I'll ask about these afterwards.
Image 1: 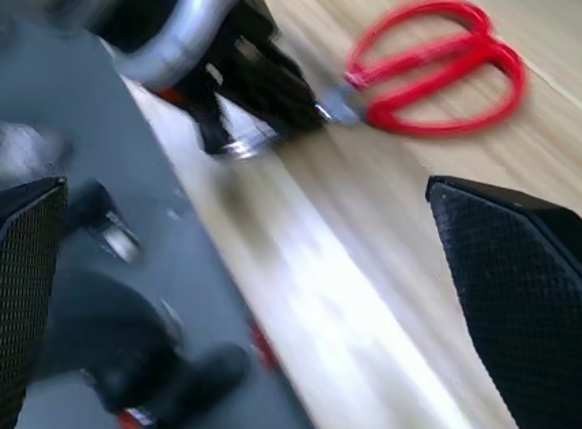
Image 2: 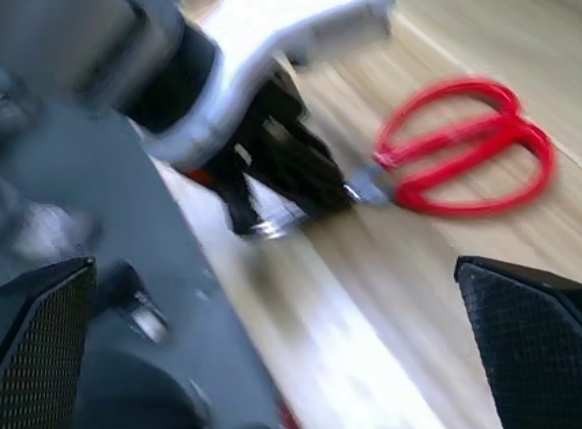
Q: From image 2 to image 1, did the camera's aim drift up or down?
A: down
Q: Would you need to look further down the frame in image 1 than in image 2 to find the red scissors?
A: no
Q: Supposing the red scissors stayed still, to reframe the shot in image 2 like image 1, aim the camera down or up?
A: down
